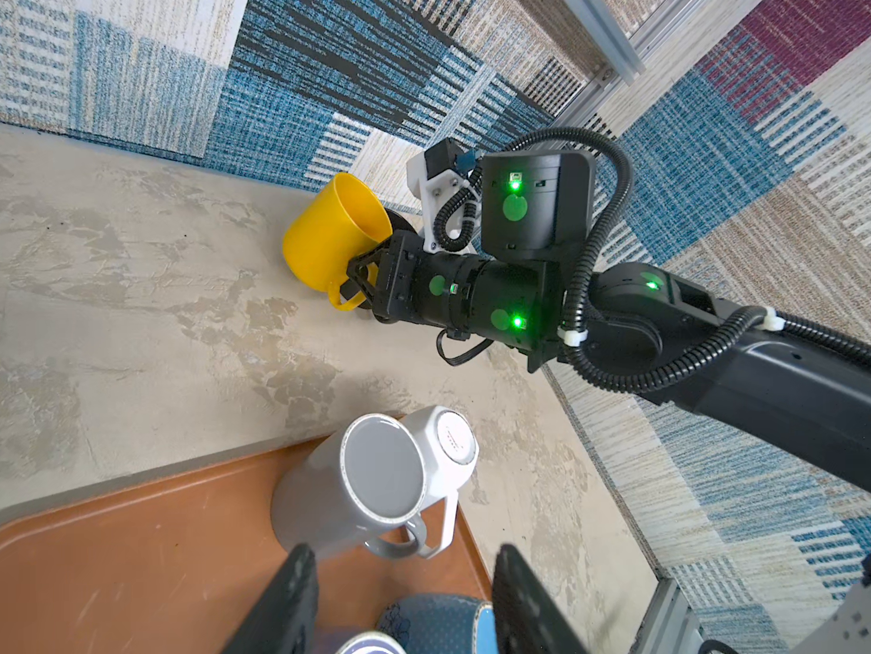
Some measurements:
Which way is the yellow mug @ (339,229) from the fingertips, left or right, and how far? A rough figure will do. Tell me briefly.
6 cm left, roughly.

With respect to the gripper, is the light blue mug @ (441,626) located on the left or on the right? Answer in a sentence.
That's right.

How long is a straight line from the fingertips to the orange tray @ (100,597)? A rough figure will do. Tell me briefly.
Around 26 cm to the orange tray.

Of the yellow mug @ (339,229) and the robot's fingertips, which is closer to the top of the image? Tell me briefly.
The yellow mug @ (339,229) is closer to the top edge than the robot's fingertips.

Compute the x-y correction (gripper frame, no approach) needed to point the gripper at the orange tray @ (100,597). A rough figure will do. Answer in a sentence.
Move 19 cm left and 16 cm down.

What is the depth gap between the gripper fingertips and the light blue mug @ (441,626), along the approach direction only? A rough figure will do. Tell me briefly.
Approx. 11 cm.

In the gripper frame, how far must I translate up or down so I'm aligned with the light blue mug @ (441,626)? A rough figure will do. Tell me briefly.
About 21 cm down.

